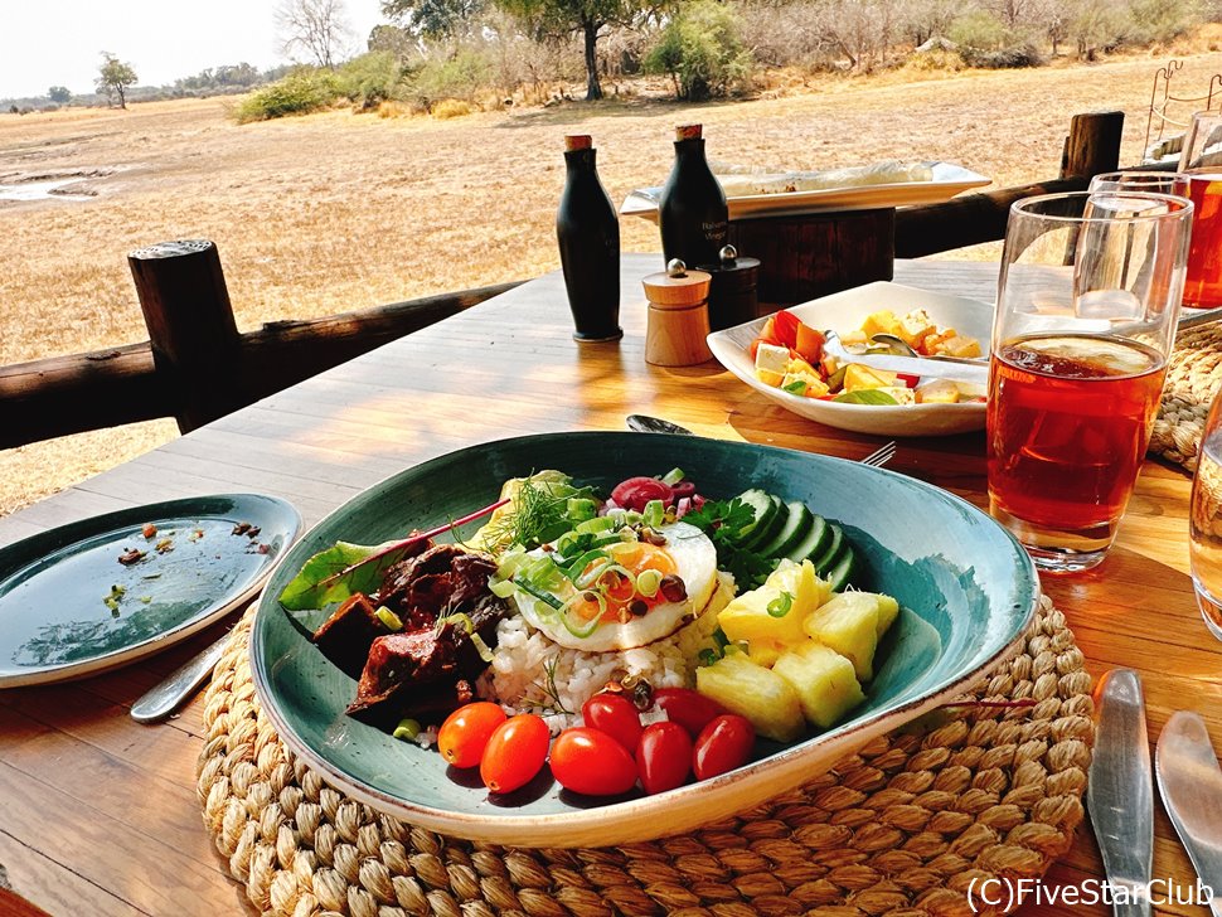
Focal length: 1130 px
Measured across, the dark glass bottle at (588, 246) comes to 4.3 centimetres.
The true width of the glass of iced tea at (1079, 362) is 6.5 centimetres.
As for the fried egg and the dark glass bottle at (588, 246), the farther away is the dark glass bottle.
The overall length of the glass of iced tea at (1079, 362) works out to 14.9 centimetres.
